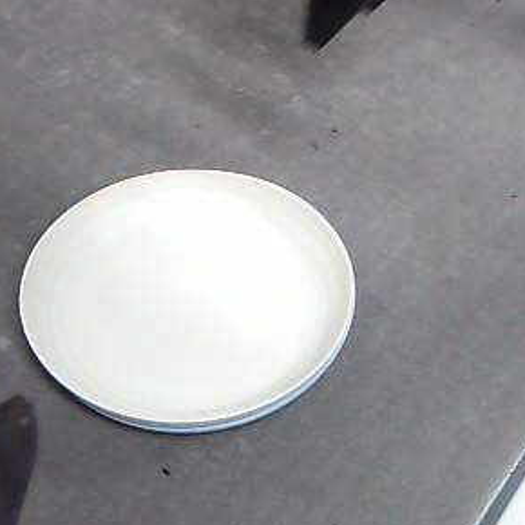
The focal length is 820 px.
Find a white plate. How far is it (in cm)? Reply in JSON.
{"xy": [187, 297], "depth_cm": 53.8}
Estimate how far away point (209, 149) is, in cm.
63.5
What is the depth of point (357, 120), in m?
0.67
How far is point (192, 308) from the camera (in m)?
0.53
